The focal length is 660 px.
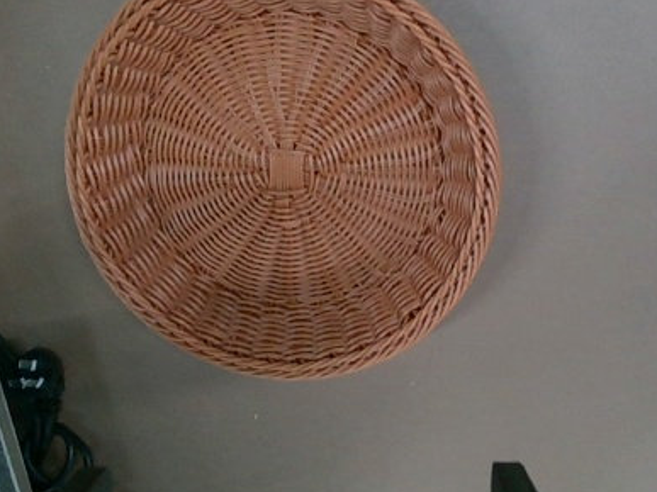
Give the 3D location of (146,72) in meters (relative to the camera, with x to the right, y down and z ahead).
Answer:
(-0.124, -0.120, 0.460)

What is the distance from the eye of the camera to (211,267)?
514 millimetres

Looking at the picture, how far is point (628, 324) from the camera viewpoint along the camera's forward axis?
493 mm

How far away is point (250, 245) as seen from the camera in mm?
507

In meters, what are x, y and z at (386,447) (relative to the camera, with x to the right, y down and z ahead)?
(0.049, 0.166, 0.553)

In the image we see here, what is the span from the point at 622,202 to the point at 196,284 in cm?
32.4

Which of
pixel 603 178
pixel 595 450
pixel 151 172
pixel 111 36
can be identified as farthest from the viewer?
pixel 595 450

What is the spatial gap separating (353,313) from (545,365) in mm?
161

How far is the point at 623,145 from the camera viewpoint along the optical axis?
0.454m

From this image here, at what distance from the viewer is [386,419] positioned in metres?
0.545

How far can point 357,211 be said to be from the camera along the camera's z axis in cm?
48.9

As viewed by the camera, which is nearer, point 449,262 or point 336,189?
point 449,262

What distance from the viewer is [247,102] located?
47.5 cm

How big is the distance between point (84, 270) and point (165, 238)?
8.2cm

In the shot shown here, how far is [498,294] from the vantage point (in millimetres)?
500

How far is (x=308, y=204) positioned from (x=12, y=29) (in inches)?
9.73

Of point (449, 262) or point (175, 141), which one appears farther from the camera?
point (175, 141)
